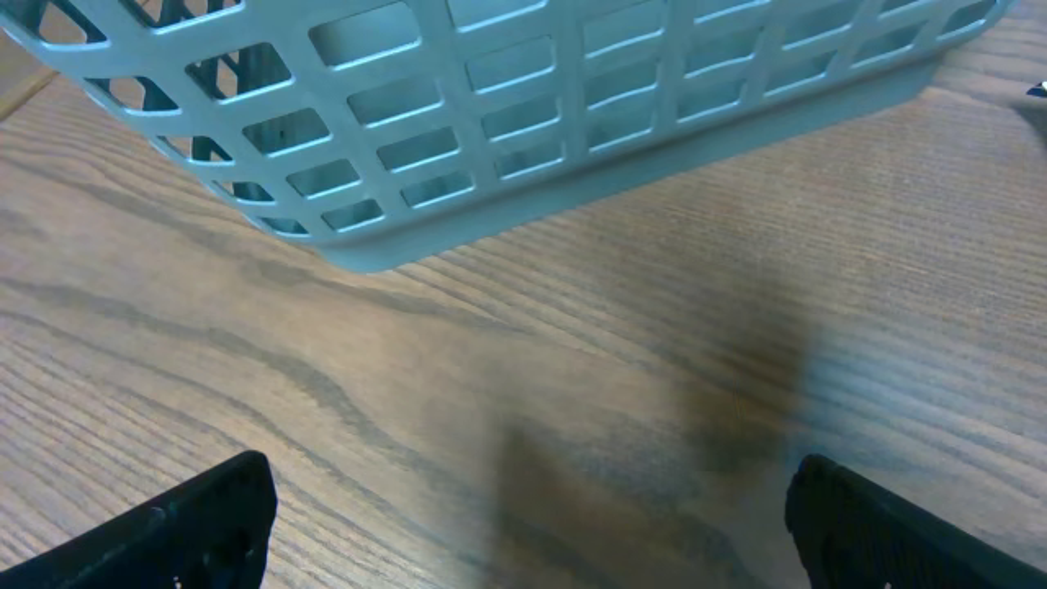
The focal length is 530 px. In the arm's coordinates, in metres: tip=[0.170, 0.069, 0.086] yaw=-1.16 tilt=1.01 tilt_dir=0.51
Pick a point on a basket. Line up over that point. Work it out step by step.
Basket: at (398, 125)
Spot straight below the gripper: (567, 545)
Gap right in the picture: about -0.042 m
Gap up in the picture: about 0.108 m
Picture right, in the arm's axes = (cos(yaw), sin(yaw)) = (cos(-1.16), sin(-1.16)) = (0.399, -0.917)
Picture up, in the arm's axes = (-sin(yaw), cos(yaw)) = (0.917, 0.399)
Move = gap right * picture right + gap up * picture up = -0.042 * (0.399, -0.917) + 0.108 * (0.917, 0.399) = (0.082, 0.082) m
Target = tip + move = (0.170, 0.069) + (0.082, 0.082) = (0.252, 0.151) m
Distance to move = sqrt(0.082^2 + 0.082^2) = 0.116 m
Lined up before the move (within 0.02 m)? 0.116 >= 0.02, so no
